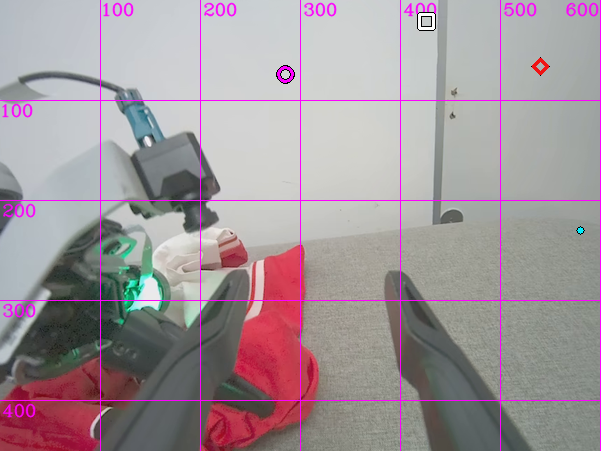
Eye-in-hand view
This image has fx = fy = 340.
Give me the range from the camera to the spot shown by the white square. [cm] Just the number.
52.9
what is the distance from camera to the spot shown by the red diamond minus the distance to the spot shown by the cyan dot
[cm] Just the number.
19.6
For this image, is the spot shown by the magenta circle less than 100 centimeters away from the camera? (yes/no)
yes
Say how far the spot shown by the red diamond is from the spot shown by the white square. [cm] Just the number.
22.2
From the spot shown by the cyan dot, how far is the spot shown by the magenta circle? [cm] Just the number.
45.6
